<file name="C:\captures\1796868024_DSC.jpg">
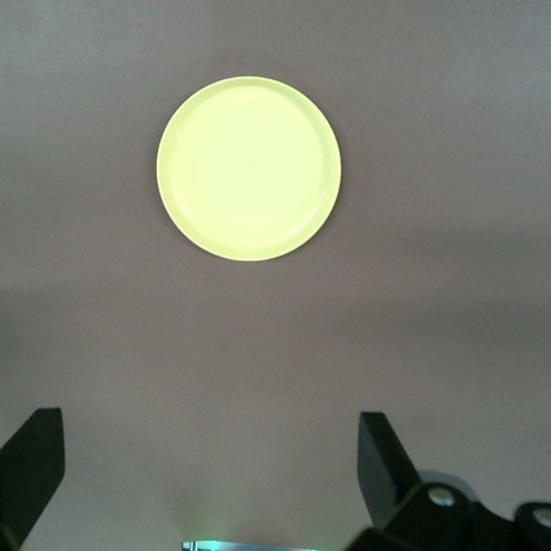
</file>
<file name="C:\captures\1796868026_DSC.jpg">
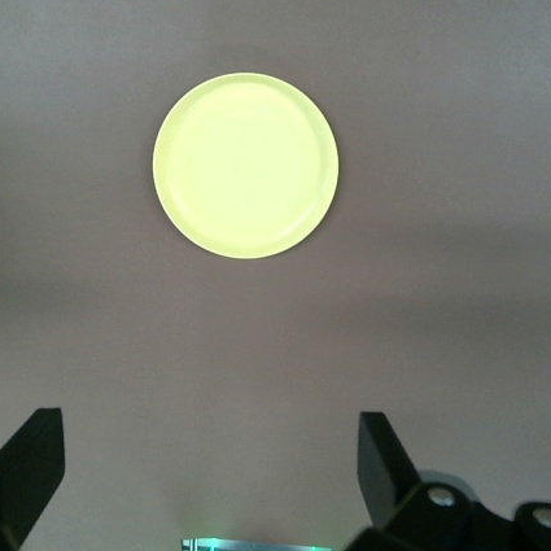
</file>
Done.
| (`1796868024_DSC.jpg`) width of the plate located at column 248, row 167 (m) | 0.188 |
